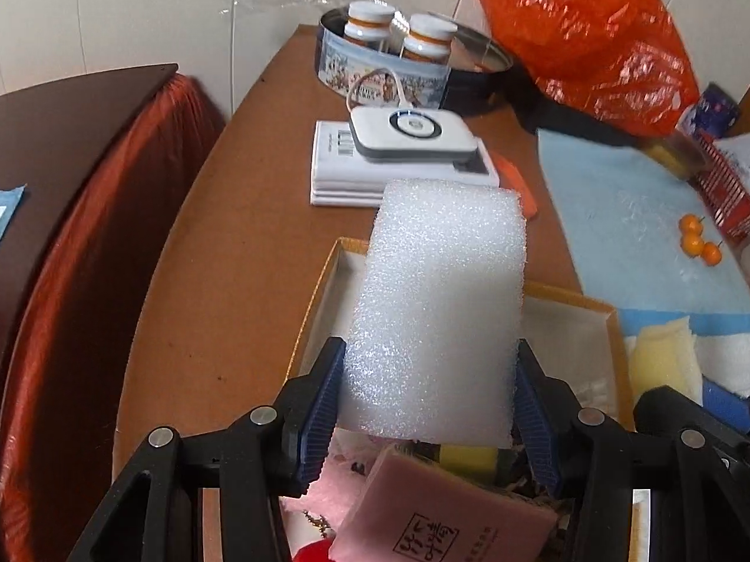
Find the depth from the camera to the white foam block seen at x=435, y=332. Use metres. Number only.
0.106
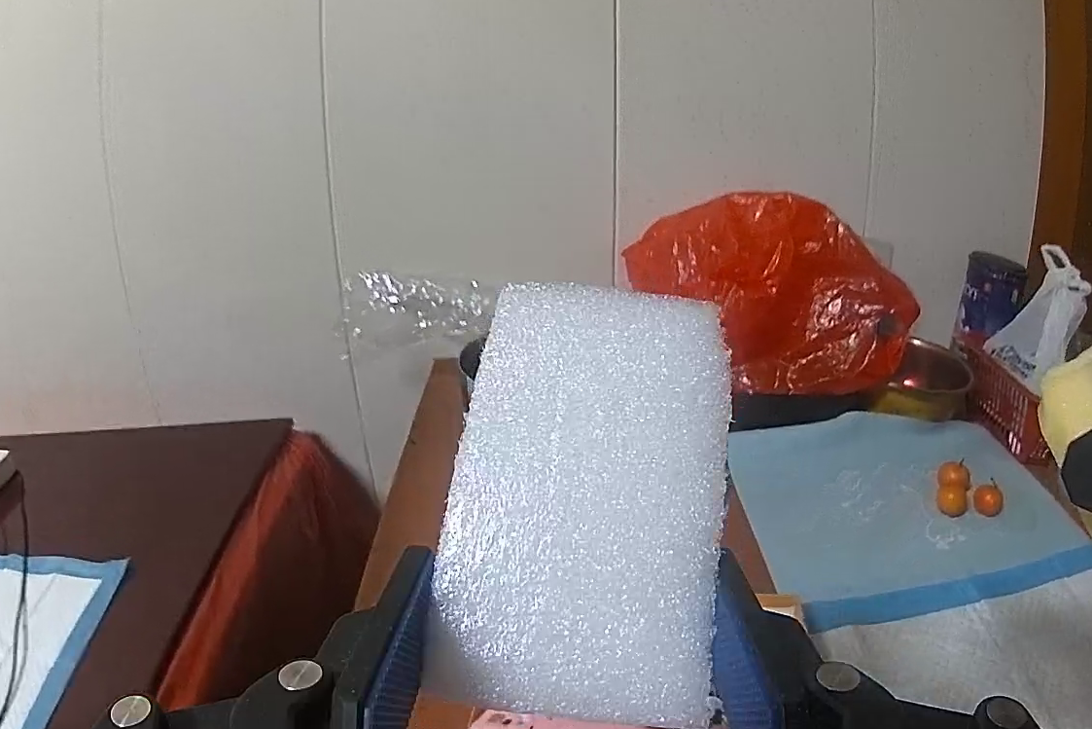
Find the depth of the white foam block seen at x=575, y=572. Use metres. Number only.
0.109
